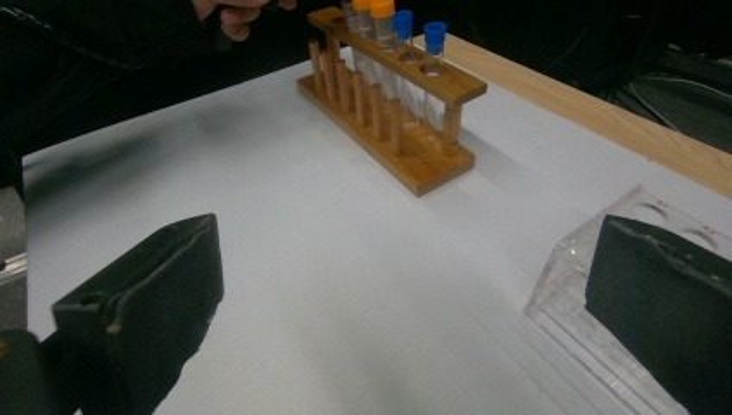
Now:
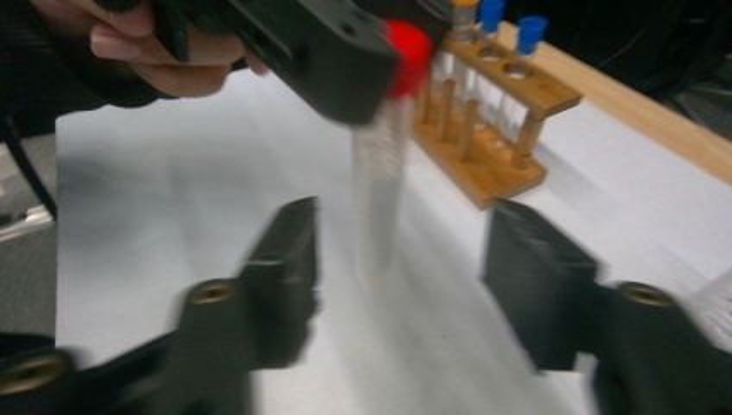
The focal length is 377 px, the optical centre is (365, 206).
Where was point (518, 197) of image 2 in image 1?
[453, 182]
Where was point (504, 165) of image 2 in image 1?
[437, 154]
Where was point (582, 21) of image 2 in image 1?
[530, 26]
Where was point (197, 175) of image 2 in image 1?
[158, 194]
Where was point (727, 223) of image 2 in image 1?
[633, 185]
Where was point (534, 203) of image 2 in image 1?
[466, 185]
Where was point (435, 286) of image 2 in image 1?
[377, 266]
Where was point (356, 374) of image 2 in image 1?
[306, 348]
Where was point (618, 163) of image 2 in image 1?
[542, 144]
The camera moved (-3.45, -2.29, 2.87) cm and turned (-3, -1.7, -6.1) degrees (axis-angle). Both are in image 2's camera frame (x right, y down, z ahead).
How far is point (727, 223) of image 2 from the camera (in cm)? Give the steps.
Same point in image 1: (633, 185)
Lens distortion: small
Without the rotation = (633, 185) rotated by (3, 1.7, 6.1) degrees = (653, 194)
Shift in x = 653 − 727 = -74 px
Pixels from centre = 653 − 365 = 288 px
Depth = (focal length × move right − pixels from centre × move ahead) ÷ shift = (377 × (-3.45) − 288 × 2.87) ÷ (-74) = (-1300.65 − 826.56) ÷ (-74) = -2127.21 ÷ (-74) = 28.7 cm
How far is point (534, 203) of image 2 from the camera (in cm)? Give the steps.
Same point in image 1: (466, 185)
Lens distortion: small
Without the rotation = (466, 185) rotated by (3, 1.7, 6.1) degrees = (481, 177)
Shift in x = 481 − 534 = -53 px
Pixels from centre = 481 − 365 = 116 px
Depth = (focal length × move right − pixels from centre × move ahead) ÷ shift = (377 × (-3.45) − 116 × 2.87) ÷ (-53) = (-1300.65 − 332.92) ÷ (-53) = -1633.57 ÷ (-53) = 30.8 cm
